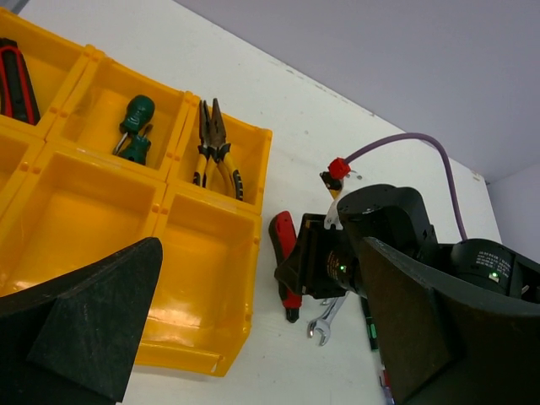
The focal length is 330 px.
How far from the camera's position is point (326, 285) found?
1.273ft

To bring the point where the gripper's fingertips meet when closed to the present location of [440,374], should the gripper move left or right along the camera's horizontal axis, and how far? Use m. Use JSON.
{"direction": "right", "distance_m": 0.047}

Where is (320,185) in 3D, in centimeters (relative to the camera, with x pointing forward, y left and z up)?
(59.2, -8.6, 3.9)

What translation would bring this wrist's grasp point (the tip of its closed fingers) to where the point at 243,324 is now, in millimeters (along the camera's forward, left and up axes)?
(190, 24, -105)

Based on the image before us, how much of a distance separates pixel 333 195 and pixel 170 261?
21.2 cm

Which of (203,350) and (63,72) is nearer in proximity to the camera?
(203,350)

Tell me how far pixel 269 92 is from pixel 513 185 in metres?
0.77

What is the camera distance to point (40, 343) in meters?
0.07

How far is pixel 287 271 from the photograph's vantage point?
0.43 m

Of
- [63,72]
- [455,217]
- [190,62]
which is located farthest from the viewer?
[455,217]

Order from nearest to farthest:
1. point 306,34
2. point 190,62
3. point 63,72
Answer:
point 63,72
point 190,62
point 306,34

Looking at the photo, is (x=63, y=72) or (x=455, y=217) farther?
(x=455, y=217)

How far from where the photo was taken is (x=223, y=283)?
1.355 ft

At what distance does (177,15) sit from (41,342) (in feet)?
2.10

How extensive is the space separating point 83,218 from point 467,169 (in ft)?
3.13

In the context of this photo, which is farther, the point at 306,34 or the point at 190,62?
the point at 306,34

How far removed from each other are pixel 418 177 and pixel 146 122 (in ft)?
2.01

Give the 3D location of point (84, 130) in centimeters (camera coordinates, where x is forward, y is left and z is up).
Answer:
(41.1, 23.6, 9.6)

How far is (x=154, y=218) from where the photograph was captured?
1.106 feet

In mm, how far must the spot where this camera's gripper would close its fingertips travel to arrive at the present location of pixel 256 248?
237

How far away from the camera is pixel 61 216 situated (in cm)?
36.0

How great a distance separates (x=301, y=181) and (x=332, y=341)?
25.9 centimetres

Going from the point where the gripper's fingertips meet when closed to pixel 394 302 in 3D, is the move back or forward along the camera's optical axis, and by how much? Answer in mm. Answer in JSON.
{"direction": "back", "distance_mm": 42}

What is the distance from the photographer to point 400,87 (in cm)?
71.6

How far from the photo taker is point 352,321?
0.51 metres

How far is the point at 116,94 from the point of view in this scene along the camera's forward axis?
452 mm

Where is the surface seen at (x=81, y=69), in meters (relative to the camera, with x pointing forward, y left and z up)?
(0.360, 0.211, 0.152)
